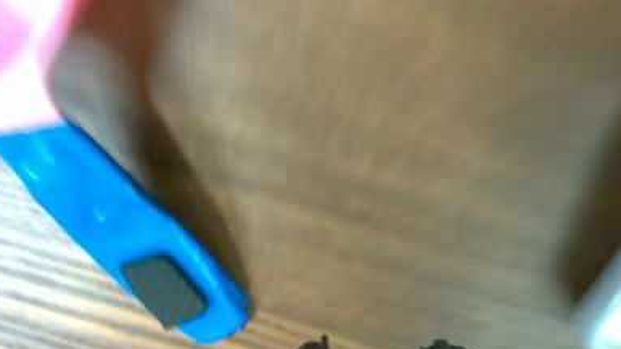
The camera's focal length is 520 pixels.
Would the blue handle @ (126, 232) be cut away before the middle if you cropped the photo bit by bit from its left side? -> Yes
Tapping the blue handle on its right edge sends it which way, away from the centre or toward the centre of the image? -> Away from the centre
